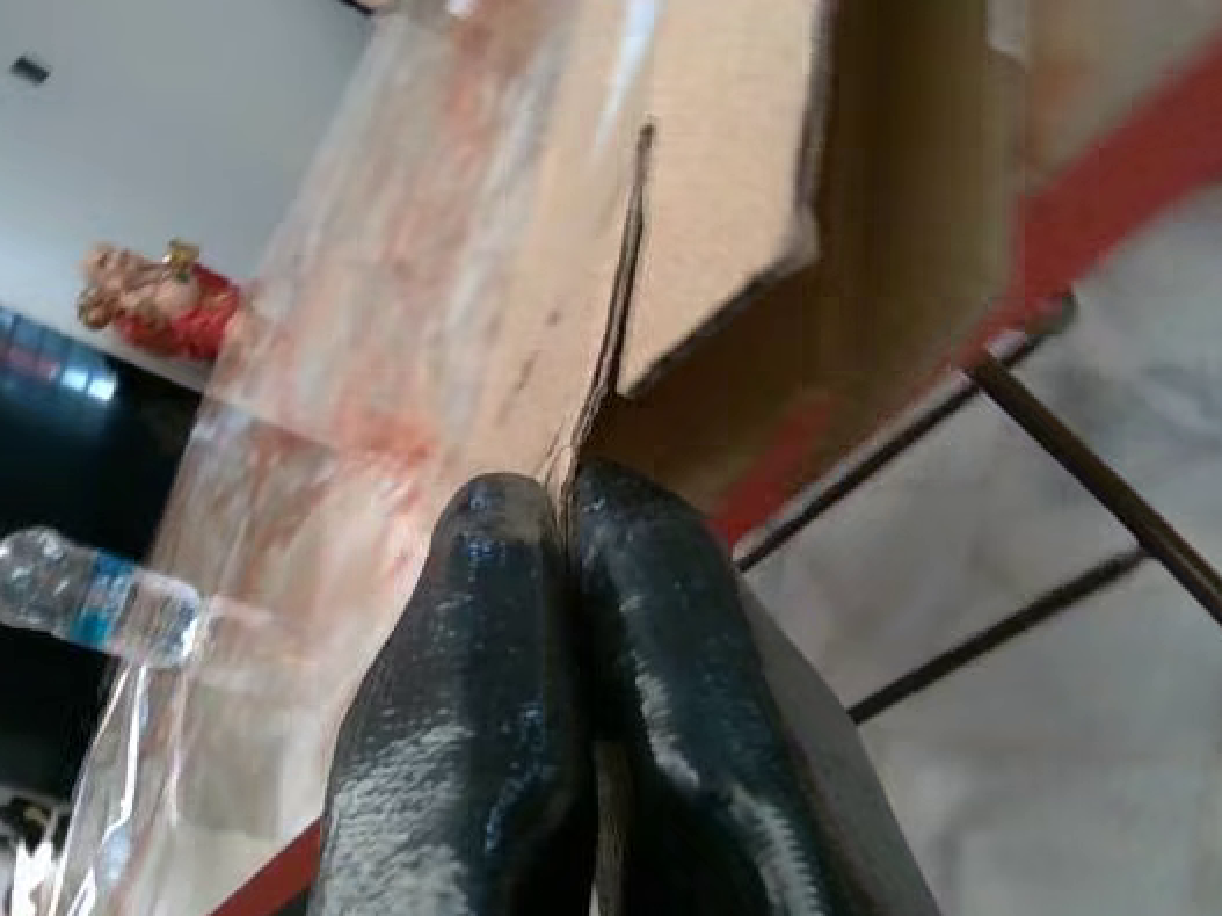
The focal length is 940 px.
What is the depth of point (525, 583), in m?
0.07
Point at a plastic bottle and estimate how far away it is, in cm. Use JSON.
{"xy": [38, 580], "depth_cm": 50.2}
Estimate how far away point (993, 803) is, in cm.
85.3
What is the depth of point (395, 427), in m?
0.32
